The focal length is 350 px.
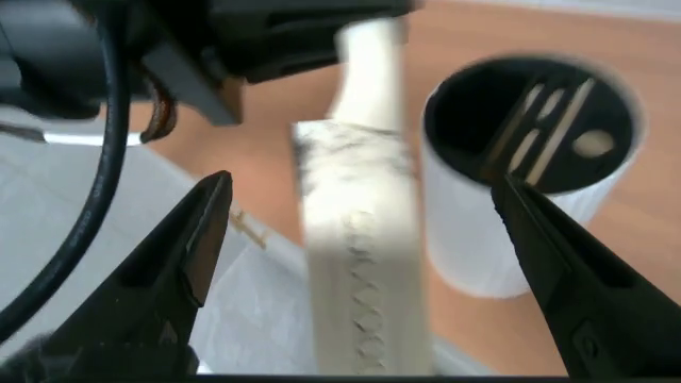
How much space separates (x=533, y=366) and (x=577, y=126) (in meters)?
0.240

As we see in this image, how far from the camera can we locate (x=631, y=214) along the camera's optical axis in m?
0.406

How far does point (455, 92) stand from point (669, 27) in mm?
541

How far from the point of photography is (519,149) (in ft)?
0.847

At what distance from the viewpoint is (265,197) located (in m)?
0.577

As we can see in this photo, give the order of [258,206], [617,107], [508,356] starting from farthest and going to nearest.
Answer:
[258,206]
[508,356]
[617,107]

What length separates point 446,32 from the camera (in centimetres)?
72.1

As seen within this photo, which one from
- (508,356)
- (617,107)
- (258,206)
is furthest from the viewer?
(258,206)

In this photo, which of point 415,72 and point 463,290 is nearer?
point 463,290

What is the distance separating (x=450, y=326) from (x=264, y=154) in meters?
0.427

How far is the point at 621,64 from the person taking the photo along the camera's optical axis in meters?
0.544

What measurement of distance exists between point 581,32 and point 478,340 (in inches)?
22.38

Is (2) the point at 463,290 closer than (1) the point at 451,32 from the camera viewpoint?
Yes

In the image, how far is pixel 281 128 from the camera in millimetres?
675

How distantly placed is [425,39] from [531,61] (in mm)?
505

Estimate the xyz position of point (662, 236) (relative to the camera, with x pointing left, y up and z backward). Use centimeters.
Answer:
(-36.2, -5.2, -38.4)

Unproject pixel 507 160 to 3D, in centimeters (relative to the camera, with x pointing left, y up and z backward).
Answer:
(-12.5, 2.3, -25.7)

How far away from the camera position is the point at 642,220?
15.73 inches

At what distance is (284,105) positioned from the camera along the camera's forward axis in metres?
0.718

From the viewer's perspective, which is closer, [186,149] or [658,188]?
[658,188]

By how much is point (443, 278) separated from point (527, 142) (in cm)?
20.9

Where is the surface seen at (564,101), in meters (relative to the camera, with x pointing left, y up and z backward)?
(-0.171, 0.068, -0.261)

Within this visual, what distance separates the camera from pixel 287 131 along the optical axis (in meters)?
0.665
